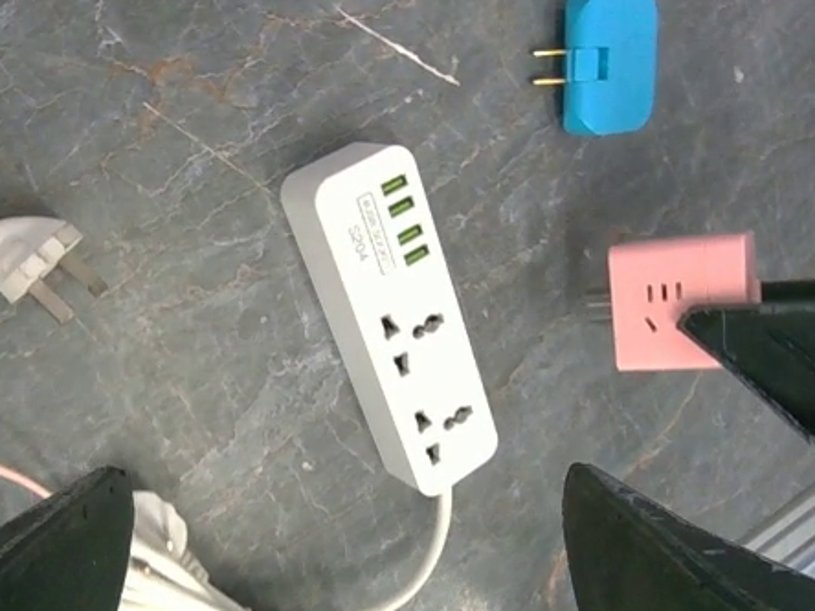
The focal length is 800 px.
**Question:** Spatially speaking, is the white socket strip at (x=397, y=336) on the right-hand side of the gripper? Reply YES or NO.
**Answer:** YES.

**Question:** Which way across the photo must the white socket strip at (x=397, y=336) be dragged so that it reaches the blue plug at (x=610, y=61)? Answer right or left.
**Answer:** Right.

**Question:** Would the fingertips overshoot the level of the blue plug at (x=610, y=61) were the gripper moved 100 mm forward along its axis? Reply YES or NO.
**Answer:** NO.

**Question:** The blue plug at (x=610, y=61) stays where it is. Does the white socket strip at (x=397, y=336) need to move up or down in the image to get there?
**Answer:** Up.

